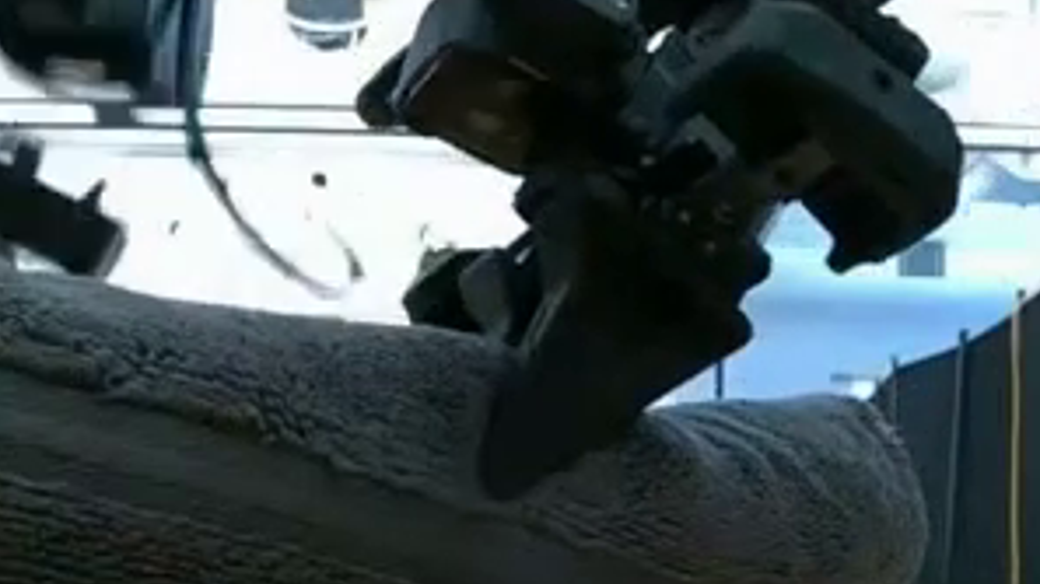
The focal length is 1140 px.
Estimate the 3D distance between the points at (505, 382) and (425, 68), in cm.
8.4
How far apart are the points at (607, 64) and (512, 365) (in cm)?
8.2
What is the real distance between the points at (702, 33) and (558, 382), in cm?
11.7
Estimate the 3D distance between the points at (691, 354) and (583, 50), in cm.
8.2
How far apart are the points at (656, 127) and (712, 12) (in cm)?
6.5
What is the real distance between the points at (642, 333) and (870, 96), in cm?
8.2
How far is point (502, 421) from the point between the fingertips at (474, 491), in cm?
1.9
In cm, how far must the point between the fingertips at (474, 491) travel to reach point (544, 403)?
2.7
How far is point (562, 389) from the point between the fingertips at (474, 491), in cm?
3.3
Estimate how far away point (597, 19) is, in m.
0.279
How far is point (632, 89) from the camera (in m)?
0.299
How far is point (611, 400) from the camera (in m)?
0.284
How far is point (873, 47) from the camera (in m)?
0.365
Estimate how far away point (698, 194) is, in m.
0.286
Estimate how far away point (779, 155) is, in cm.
25.7
